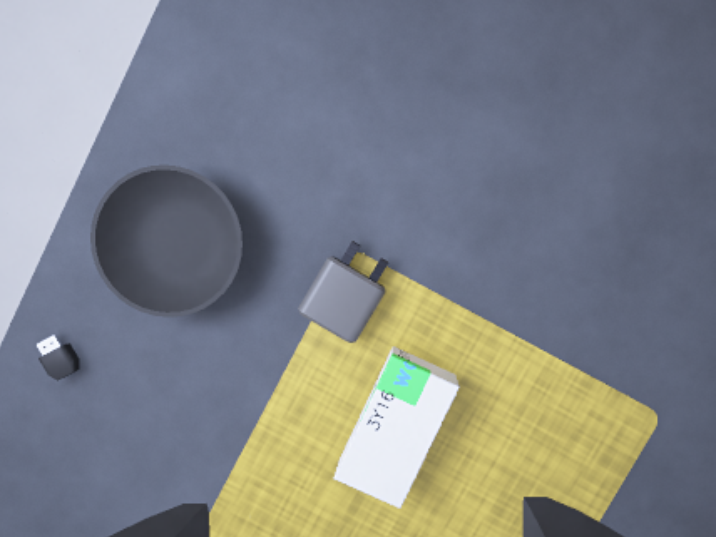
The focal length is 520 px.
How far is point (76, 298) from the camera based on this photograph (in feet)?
1.248

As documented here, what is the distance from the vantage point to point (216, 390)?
37.5 centimetres

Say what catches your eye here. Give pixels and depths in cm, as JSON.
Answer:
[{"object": "plug", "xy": [343, 296], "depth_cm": 34.4}, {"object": "bowl", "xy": [166, 241], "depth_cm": 36.7}, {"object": "box", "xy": [397, 427], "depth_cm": 33.2}]

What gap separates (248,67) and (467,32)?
147 millimetres

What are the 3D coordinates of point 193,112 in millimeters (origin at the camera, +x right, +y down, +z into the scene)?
(-108, -103, 364)

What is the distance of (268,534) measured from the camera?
0.377 metres

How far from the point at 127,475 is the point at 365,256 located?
0.231m

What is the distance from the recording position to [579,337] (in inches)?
13.67

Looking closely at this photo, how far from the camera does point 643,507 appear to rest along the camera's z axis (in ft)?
1.150

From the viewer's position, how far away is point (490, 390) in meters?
0.355

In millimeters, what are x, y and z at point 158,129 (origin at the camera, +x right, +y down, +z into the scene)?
(-132, -93, 367)

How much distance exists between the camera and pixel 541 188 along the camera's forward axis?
13.52 inches

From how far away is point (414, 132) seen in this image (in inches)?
13.77

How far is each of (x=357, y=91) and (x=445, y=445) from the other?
251 millimetres
